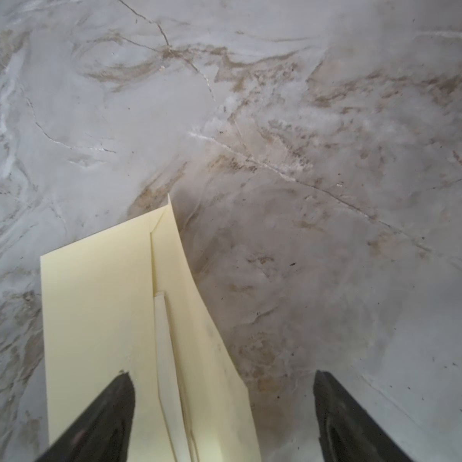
If arms enter from the left and right edges of the photo and the nearer arm always does the grasp, should the left arm take the envelope?

Yes.

For a person standing where the camera is and facing the same way, which hand, left or right, is nearer to the envelope?

Left.

